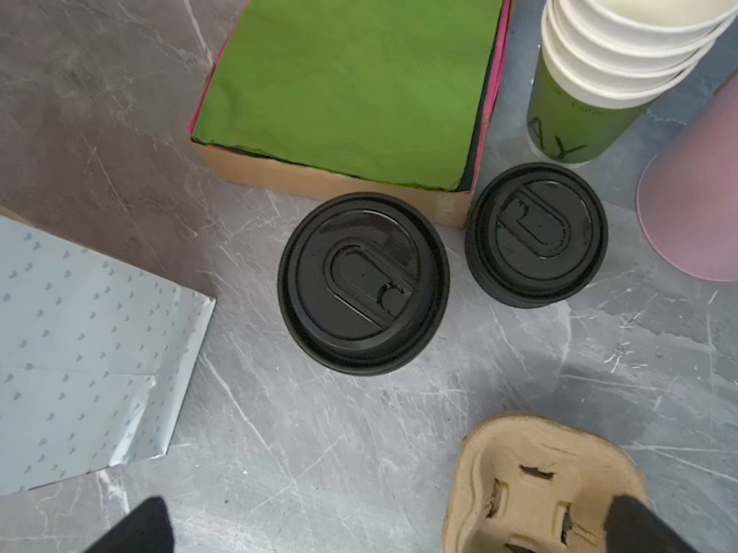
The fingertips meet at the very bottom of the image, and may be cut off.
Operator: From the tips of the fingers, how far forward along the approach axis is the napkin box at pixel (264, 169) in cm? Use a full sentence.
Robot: The fingertips would draw even with the napkin box at pixel (264, 169) after a forward move of 26.3 cm.
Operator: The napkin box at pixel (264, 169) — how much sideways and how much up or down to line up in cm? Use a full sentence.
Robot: Lining up the fingers on the napkin box at pixel (264, 169) means moving them 9.5 cm left and 0.3 cm up.
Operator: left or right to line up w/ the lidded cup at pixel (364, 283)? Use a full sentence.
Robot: The lateral correction needed for the lidded cup at pixel (364, 283) is to the left.
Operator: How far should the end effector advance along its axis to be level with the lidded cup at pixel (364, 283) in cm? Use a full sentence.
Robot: For the fingertips to be even with the lidded cup at pixel (364, 283), the arm must advance 12.7 cm.
